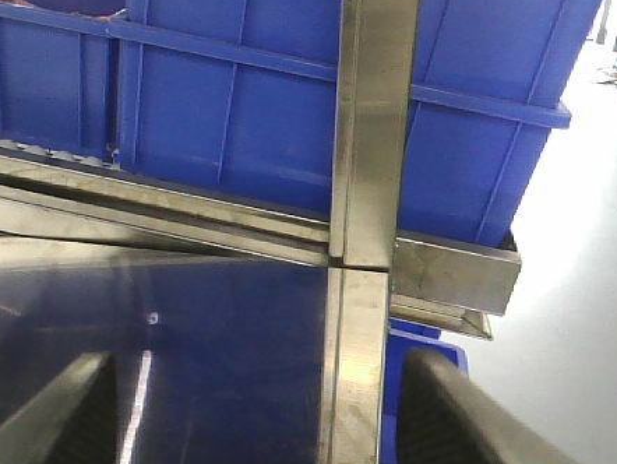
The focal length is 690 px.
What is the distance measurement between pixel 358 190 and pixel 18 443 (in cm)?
58.6

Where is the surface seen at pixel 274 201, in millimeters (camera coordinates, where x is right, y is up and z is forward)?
(-38, 34, 767)

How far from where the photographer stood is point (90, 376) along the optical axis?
4.01 inches

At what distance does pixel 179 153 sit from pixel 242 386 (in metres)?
0.333

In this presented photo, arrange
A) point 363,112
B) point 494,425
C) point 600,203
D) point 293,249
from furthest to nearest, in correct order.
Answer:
point 600,203 → point 293,249 → point 363,112 → point 494,425

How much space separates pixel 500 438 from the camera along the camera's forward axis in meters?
0.090

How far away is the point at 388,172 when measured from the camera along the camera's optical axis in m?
0.646

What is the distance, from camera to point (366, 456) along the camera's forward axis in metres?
0.472

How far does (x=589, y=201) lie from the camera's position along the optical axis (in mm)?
2728

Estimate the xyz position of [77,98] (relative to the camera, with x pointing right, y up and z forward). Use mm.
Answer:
(-271, 157, 793)

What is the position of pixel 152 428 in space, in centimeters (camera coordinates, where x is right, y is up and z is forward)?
(-11.0, -13.9, 48.3)

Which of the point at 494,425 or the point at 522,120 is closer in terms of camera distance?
the point at 494,425

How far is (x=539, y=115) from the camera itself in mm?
694

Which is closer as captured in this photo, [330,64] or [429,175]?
[330,64]

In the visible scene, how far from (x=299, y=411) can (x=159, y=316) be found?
0.560 feet

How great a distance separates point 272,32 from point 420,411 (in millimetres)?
632

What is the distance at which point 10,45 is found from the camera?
76.6 cm

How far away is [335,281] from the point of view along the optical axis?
0.674 metres

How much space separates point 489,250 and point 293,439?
0.350 metres

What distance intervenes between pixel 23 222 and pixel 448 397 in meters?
0.706

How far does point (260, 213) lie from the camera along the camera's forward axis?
73.4cm

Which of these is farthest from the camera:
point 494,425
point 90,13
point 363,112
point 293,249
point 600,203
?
point 600,203

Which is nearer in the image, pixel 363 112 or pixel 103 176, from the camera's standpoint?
pixel 363 112
